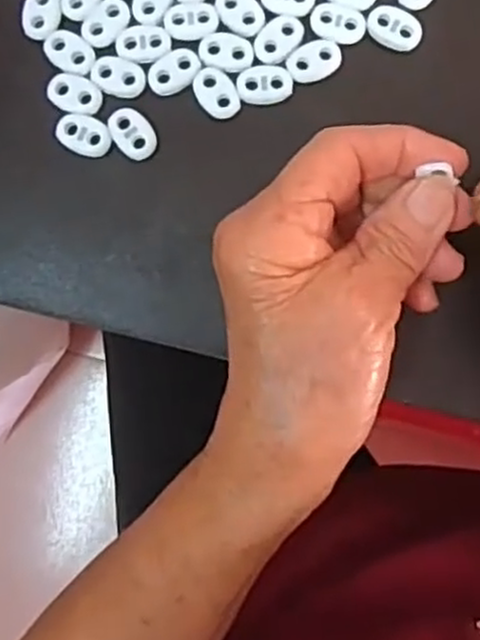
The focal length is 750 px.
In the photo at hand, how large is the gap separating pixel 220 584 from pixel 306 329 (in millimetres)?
97

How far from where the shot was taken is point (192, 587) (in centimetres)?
26.1

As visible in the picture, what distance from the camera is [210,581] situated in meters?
0.260

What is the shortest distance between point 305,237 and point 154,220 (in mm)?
96

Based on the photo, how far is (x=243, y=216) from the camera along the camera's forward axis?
0.737 ft

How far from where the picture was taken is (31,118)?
0.953 ft

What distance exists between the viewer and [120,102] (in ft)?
0.959

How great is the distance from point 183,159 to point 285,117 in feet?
0.146

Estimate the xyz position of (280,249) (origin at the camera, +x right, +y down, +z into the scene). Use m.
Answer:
(0.012, -0.022, 0.218)

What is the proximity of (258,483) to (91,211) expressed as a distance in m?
0.128

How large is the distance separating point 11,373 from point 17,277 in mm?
355

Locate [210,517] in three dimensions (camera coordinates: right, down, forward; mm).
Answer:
(-9, 59, 244)

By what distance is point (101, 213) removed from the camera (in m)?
0.295

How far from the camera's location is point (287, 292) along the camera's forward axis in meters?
0.219

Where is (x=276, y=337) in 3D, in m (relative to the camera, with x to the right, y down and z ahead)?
(0.010, 0.004, 0.221)

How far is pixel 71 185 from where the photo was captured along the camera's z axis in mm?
293

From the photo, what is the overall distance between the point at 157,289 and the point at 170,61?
0.303ft

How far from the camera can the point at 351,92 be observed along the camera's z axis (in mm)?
292
